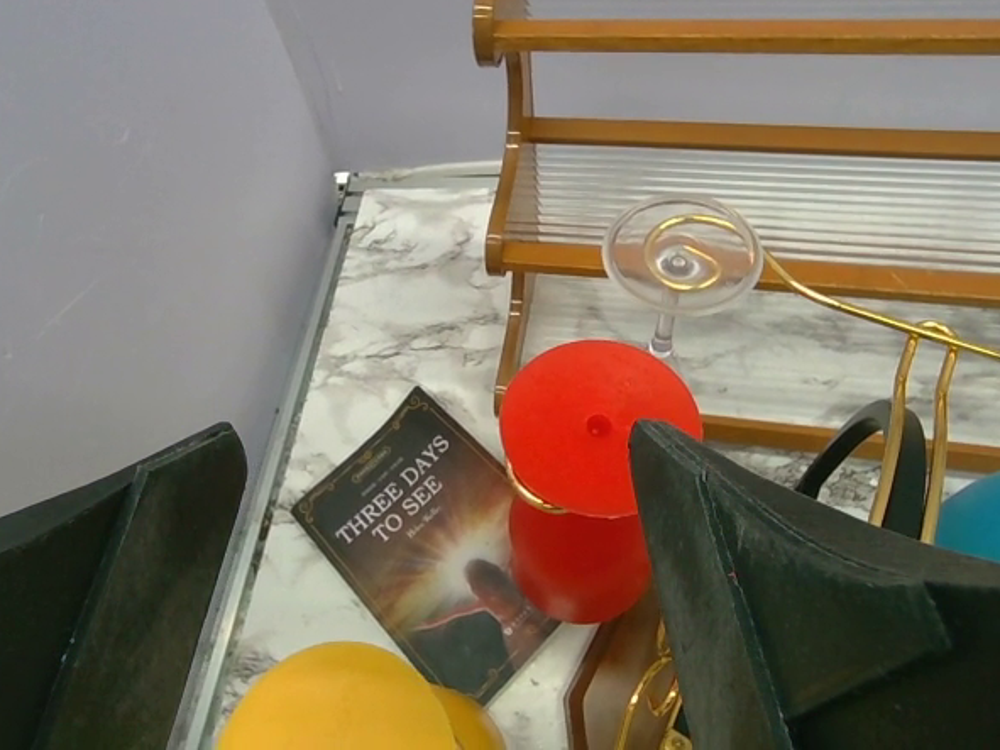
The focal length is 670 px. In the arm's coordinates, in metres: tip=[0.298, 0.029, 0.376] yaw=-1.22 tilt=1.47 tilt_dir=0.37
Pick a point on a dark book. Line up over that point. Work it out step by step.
Dark book: pixel (406, 520)
Spot straight below the gripper: (522, 679)
Offset right in the image ~ -0.082 m
Offset up in the image ~ 0.111 m
Image right, in the arm's axes = (cos(yaw), sin(yaw)) = (cos(-1.22), sin(-1.22)) = (0.344, -0.939)
Image up, in the arm's axes = (-sin(yaw), cos(yaw)) = (0.939, 0.344)
Move = offset right * image right + offset up * image up = -0.082 * (0.344, -0.939) + 0.111 * (0.939, 0.344) = (0.076, 0.115) m
Goal = tip + move = (0.298, 0.029) + (0.076, 0.115) = (0.374, 0.144) m
Distance to move = sqrt(0.076**2 + 0.115**2) = 0.138 m
Already lined up (within 0.02 m)? 0.138 >= 0.02, so no
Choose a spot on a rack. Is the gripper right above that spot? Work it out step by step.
Rack: pixel (846, 204)
Spot straight below the gripper: (522, 679)
Offset right in the image ~ 0.244 m
Offset up in the image ~ 0.268 m
Image right, in the arm's axes = (cos(yaw), sin(yaw)) = (cos(-1.22), sin(-1.22)) = (0.344, -0.939)
Image up, in the arm's axes = (-sin(yaw), cos(yaw)) = (0.939, 0.344)
Move = offset right * image right + offset up * image up = 0.244 * (0.344, -0.939) + 0.268 * (0.939, 0.344) = (0.336, -0.137) m
Goal = tip + move = (0.298, 0.029) + (0.336, -0.137) = (0.634, -0.108) m
Distance to move = sqrt(0.336**2 + (-0.137)**2) = 0.363 m
Lined up (within 0.02 m)? 0.363 >= 0.02, so no
